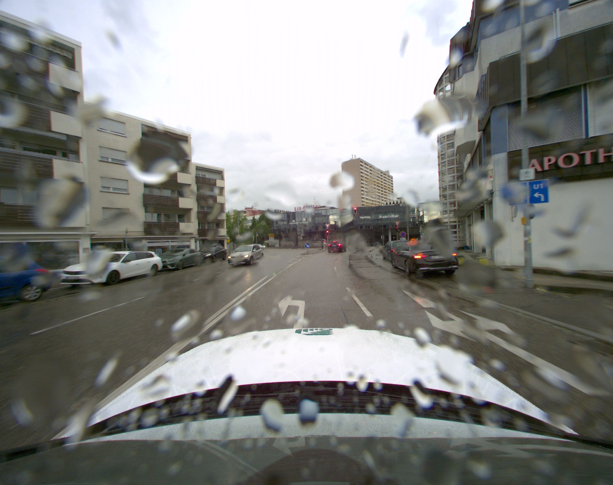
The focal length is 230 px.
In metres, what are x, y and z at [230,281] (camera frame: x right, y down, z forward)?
(-3.22, 1.61, 9.22)

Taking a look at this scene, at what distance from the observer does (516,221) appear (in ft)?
32.9

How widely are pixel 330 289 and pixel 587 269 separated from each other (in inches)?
409

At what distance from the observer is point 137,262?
38.7ft

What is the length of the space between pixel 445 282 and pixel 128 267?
14.0 meters

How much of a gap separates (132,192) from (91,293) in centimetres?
1843

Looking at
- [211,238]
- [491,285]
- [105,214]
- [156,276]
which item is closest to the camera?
[491,285]

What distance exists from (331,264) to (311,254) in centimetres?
1037

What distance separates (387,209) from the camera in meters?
72.2

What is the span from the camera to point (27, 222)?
12.6m

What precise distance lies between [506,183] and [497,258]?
17.1 ft

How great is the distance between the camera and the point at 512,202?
6.49 meters

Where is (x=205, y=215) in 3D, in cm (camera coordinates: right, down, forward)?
(-1706, -412, 3729)

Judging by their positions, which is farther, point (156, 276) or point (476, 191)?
point (156, 276)

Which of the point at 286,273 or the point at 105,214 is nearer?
the point at 286,273

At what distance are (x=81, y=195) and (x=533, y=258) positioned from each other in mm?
25177

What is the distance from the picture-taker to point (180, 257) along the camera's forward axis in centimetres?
1584

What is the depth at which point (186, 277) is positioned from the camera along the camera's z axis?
1161 cm

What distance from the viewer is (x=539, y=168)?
9248mm

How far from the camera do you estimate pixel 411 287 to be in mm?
7209

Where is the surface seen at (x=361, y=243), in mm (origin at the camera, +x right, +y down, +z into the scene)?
(17439, 748, 78974)

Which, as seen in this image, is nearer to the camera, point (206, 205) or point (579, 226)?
point (579, 226)

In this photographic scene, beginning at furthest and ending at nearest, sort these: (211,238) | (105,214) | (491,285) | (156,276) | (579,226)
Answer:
(211,238) → (105,214) → (156,276) → (579,226) → (491,285)
